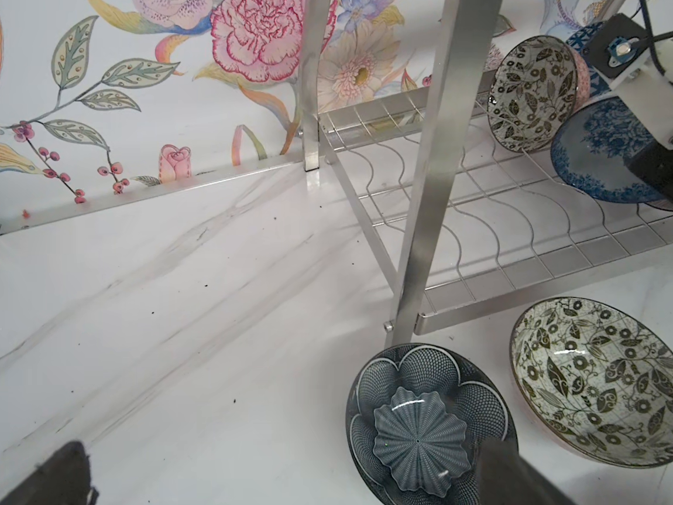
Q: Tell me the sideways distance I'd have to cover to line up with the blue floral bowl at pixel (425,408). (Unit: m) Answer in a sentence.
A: To line the gripper up with the blue floral bowl at pixel (425,408), it needs to move 0.118 m right.
